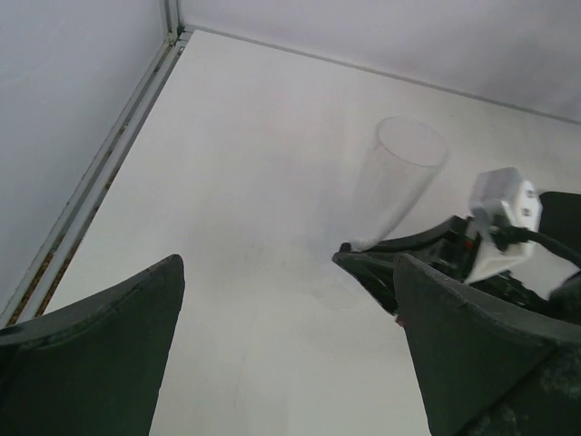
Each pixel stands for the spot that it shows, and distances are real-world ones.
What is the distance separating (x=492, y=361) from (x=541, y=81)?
2.702ft

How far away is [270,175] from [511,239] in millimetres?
356

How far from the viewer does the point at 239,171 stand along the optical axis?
52.0 centimetres

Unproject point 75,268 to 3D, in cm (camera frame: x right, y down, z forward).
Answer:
(-25.4, 5.8, 41.0)

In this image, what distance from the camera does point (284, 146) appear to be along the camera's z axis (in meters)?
0.559

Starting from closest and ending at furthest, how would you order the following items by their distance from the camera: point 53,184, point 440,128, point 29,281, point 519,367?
point 519,367 < point 29,281 < point 53,184 < point 440,128

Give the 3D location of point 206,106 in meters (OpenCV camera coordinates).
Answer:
(-0.142, -0.183, 0.577)

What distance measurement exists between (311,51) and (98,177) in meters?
0.473

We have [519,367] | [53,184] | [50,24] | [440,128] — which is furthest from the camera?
[440,128]

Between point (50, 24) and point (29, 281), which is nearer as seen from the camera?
point (50, 24)

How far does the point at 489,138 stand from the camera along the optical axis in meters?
0.655

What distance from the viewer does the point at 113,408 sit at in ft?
0.295

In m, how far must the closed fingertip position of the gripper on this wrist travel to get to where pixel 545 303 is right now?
0.214

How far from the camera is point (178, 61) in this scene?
2.039ft

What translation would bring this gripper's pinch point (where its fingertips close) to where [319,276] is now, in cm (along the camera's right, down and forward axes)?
(3.5, 5.6, 30.6)

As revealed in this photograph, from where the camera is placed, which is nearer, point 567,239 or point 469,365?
point 469,365

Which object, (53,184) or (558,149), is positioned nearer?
(53,184)

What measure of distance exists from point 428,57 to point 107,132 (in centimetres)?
60.1

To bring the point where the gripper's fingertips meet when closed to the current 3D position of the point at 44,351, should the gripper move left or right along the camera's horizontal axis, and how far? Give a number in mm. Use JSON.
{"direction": "left", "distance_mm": 44}

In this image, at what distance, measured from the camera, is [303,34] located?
0.687 meters

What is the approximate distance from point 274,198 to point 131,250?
0.655 ft

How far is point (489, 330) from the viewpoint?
7.7 centimetres

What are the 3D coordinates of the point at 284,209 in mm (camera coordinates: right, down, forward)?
(-12, -13, 499)

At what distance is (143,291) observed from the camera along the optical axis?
0.109 m

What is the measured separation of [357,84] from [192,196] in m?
0.390

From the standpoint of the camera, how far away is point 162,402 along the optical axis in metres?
0.356

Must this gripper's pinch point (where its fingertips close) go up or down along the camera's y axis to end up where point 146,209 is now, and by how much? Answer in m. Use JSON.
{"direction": "up", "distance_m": 0.031}
